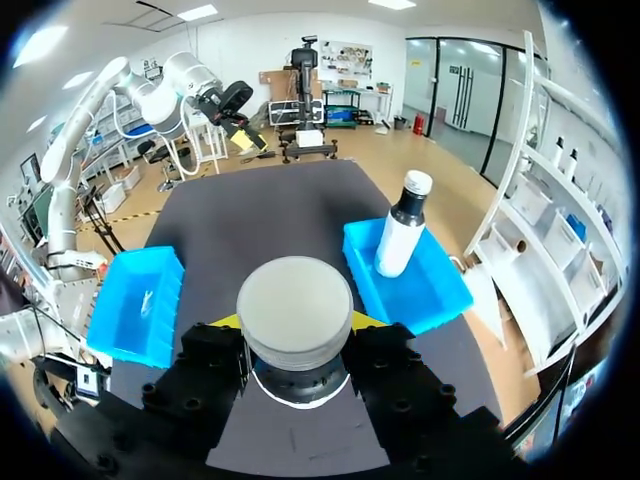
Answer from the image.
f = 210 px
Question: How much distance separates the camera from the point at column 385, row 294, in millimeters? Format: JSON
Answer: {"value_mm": 354}

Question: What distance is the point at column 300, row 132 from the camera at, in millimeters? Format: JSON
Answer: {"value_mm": 2304}

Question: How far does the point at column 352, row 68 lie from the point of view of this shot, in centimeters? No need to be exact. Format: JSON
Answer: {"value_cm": 320}

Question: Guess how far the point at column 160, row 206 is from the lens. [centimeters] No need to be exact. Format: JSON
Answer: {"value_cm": 182}

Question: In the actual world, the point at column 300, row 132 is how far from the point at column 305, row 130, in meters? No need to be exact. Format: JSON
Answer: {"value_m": 0.10}

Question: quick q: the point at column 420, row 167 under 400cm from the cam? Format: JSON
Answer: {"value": true}

